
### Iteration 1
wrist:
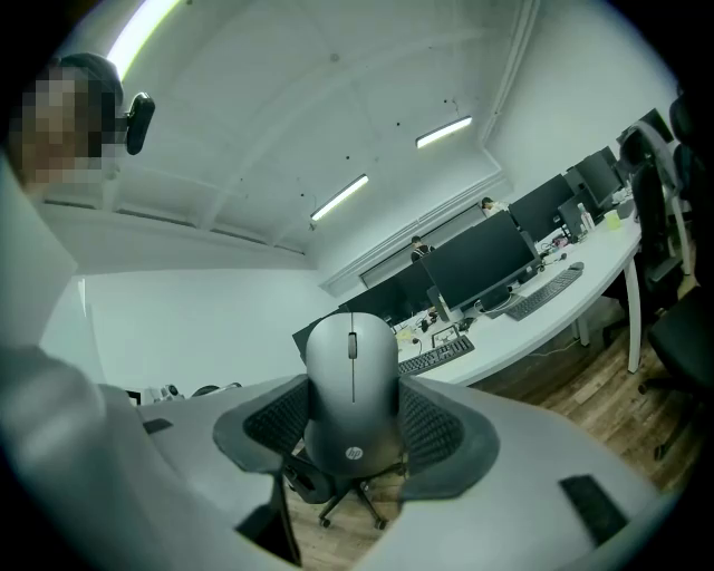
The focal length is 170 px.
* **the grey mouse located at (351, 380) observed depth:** 0.10 meters.
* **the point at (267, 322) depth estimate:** 2.28 meters.

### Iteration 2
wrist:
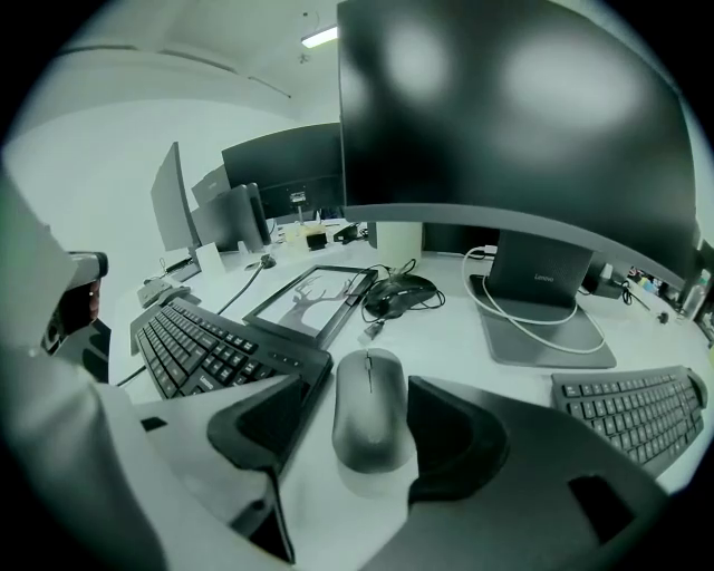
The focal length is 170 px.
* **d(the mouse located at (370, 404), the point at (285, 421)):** 0.06 meters.
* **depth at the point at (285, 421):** 0.07 meters.
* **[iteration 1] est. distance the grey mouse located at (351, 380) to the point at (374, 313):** 1.29 meters.
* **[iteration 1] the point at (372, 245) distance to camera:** 3.69 meters.
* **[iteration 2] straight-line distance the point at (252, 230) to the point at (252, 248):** 0.08 meters.
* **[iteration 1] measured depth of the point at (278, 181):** 2.35 meters.
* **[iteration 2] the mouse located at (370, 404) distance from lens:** 0.11 meters.
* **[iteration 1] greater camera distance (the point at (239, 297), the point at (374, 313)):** The point at (239, 297).
